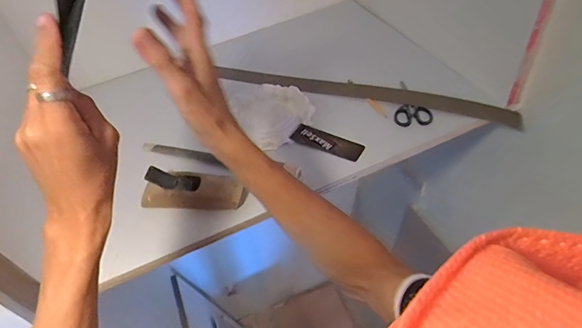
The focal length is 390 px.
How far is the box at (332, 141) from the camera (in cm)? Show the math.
Endpoints: (293, 131), (361, 155)
True size ≈ 12.8 cm
Size in the image = sqrt((361 - 293)^2 + (155 - 131)^2) = 72 px
Distance = focal length * true size / size in the image = 390 * 12.8 / 72 = 69.3 cm
